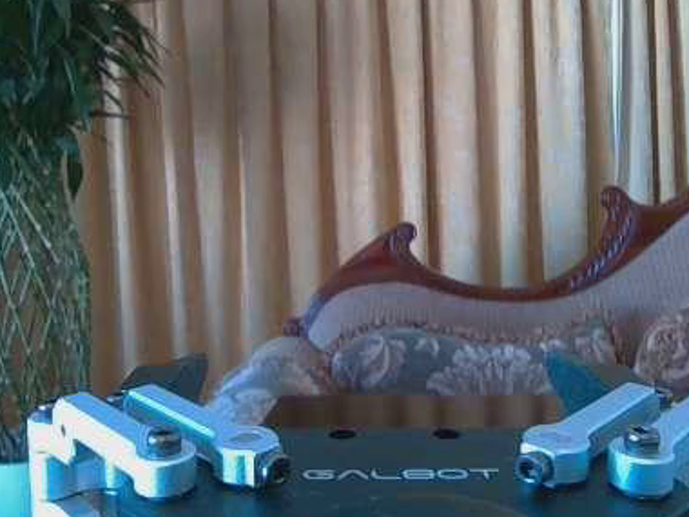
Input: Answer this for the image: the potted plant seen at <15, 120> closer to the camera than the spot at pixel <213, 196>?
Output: yes
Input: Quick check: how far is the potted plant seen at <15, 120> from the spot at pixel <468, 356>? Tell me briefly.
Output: Roughly 1.32 metres in a straight line.
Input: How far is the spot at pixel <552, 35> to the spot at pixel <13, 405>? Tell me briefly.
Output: About 2.02 metres.
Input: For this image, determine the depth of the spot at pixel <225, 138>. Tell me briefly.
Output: Somewhere near 2.55 metres.
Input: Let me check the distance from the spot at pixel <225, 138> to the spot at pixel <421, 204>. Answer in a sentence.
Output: That's roughly 0.74 metres.
